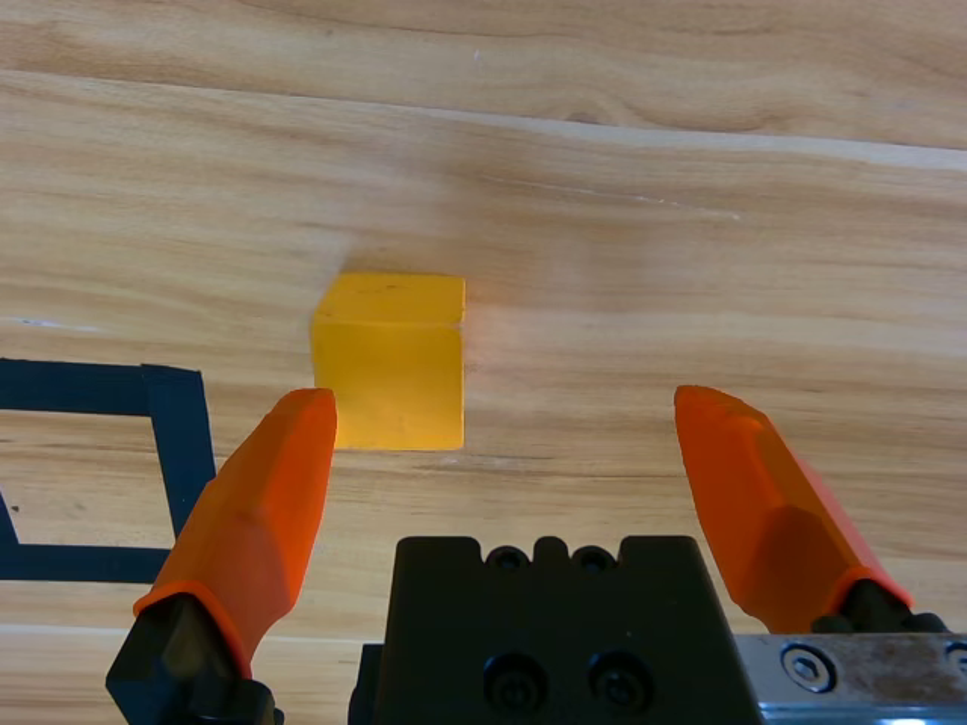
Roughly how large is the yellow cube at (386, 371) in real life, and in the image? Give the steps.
Real span ≈ 5.3 cm
Edges: (386, 449), (388, 274)
Span in pixels = √((388 - 386)² + (449 - 274)²) = 175 px
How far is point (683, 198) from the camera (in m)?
0.175
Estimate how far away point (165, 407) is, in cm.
20.5
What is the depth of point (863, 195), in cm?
17.6
